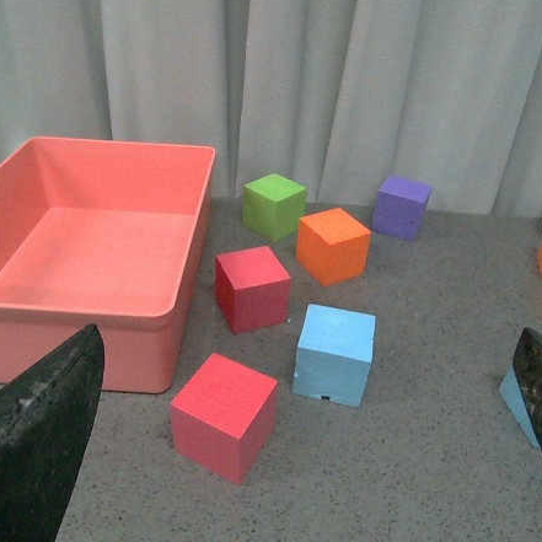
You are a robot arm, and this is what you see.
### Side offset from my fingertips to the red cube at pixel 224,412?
left by 3.5 cm

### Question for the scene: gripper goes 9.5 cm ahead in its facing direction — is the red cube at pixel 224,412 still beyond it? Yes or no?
yes

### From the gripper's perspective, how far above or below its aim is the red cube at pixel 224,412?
down by 20.7 cm

